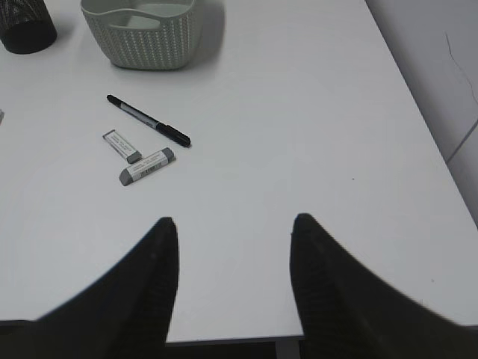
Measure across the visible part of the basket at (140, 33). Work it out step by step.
Real size ≈ 13.9 cm
Edges: (93, 35), (200, 35)
Size in the image = 200 − 93 = 107 px
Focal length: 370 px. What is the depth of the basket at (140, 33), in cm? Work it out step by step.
Depth = focal length × real size / size in the image = 370 × 13.9 / 107 = 48.1 cm
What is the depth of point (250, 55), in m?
0.548
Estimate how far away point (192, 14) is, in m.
0.469
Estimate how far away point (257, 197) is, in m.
0.398
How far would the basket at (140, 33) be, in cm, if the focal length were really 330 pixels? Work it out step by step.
Depth = focal length × real size / size in the image = 330 × 13.9 / 107 = 42.9 cm
